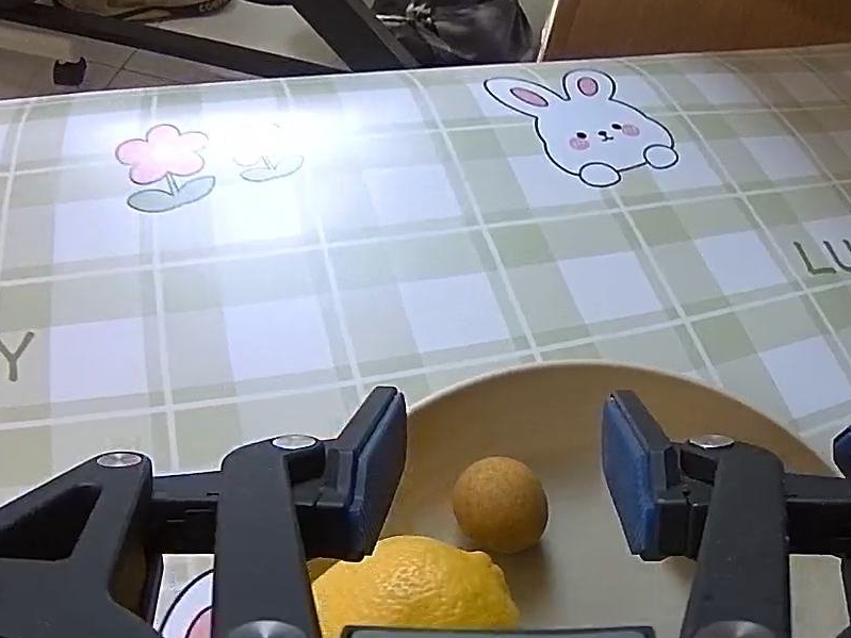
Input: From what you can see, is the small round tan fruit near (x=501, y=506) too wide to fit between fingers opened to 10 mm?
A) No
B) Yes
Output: B
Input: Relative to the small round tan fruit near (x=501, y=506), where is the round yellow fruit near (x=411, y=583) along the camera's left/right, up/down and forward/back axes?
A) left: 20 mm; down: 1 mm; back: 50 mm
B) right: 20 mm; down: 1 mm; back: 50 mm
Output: A
